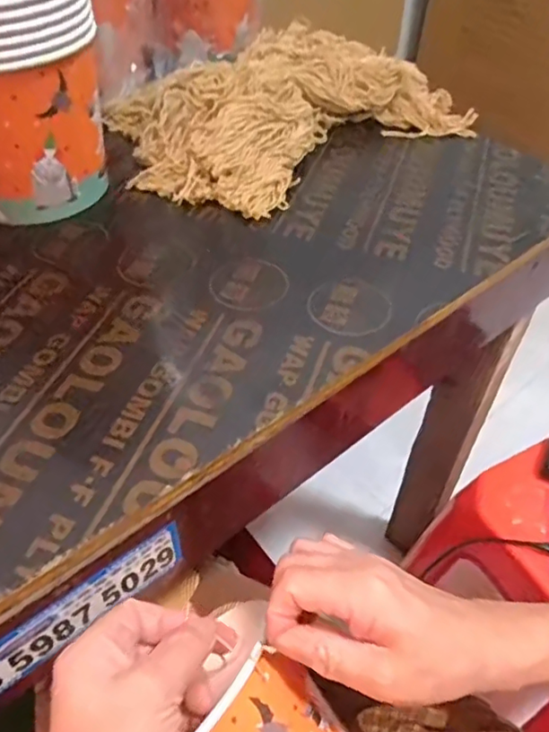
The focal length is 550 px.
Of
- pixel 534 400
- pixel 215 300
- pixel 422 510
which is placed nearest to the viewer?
pixel 215 300

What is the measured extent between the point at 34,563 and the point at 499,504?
580 mm

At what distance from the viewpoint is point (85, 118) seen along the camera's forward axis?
0.449 m

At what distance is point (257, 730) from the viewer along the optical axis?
0.291 m

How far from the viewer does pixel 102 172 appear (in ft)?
1.638

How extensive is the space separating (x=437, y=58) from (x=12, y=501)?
63.57 inches

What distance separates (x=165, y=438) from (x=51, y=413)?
0.077 metres

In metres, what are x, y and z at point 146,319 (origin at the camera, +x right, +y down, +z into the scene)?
(-0.096, -0.035, 0.411)

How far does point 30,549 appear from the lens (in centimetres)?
29.1

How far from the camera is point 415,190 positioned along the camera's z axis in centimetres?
53.5

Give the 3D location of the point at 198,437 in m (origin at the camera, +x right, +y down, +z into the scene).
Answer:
(-0.047, 0.044, 0.338)

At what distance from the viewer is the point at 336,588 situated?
0.289 m

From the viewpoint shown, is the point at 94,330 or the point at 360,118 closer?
the point at 94,330

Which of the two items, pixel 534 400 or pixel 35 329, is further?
pixel 534 400

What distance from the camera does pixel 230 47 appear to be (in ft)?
2.201

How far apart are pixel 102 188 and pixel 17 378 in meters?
0.219

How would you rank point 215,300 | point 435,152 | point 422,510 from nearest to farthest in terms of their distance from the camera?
point 215,300, point 435,152, point 422,510

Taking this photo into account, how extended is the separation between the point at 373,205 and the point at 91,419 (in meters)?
0.329

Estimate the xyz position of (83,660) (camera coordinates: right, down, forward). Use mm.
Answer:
(-88, 137, 254)

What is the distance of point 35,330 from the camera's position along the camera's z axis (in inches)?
15.75

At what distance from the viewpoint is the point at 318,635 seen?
0.966 ft

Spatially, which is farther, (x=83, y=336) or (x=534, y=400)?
(x=534, y=400)

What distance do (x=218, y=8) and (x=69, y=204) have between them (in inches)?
12.59
